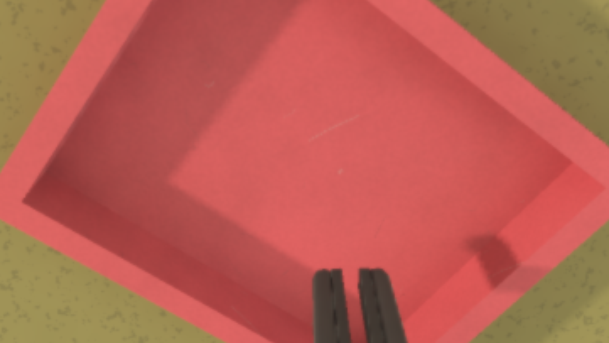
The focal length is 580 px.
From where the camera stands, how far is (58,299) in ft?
0.424

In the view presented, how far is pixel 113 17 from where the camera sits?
0.282ft

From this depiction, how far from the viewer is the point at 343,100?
0.346 ft

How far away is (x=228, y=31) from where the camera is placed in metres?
0.099

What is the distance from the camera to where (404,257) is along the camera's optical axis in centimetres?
12.3

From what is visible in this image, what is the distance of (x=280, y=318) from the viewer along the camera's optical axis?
0.125 meters

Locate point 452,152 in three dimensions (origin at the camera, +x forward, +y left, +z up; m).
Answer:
(0.111, -0.028, 0.004)

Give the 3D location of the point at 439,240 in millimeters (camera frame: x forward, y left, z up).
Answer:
(121, -28, -14)

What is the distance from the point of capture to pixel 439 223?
0.119 metres

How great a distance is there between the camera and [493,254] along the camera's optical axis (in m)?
0.118

